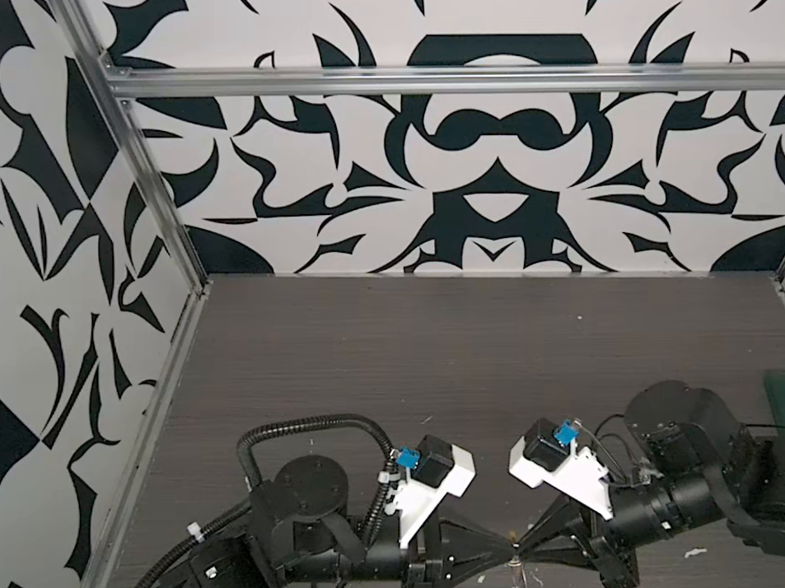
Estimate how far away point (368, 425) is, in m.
0.50
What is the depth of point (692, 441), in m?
0.45
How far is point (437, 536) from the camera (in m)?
0.53
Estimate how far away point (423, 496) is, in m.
0.52
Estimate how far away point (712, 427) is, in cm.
44.7
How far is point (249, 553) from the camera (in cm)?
52.7
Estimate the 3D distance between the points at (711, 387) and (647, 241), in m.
0.82
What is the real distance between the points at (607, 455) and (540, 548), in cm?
12.0
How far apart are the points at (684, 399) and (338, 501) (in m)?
0.27
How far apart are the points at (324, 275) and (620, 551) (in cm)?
89.2
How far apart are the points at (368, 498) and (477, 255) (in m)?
0.79
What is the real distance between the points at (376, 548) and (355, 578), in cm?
3.1
